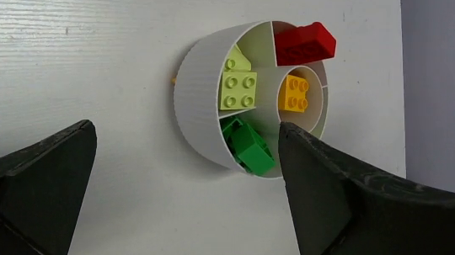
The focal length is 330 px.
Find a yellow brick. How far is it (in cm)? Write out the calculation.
Position in the image: (294, 87)
Endpoints: (292, 110), (295, 77)
Size in the image = √((295 − 292)² + (110 − 77)²) = 33 px
Physical size ≈ 3.0 cm
Distance = focal length × physical size / size in the image = 330 × 3.0 / 33 = 30.0 cm
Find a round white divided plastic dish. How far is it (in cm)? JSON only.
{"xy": [199, 114], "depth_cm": 28.8}
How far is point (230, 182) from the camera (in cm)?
39.9
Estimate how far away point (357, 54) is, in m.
0.542
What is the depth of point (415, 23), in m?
0.651
